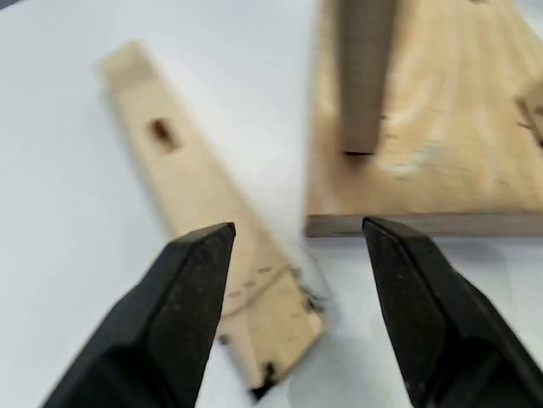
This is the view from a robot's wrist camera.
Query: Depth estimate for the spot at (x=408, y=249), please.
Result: 2.6 inches or so.
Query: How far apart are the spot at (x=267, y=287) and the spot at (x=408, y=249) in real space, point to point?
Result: Straight line: 2.9 inches.
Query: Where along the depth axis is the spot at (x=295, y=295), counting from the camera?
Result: Around 4.8 inches.
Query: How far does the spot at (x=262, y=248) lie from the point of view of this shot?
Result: Close to 5.2 inches.
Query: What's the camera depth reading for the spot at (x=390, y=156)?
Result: Somewhere near 5.1 inches.
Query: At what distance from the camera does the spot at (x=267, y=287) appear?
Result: Its depth is about 4.9 inches.
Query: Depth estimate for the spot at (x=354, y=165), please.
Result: About 5.2 inches.
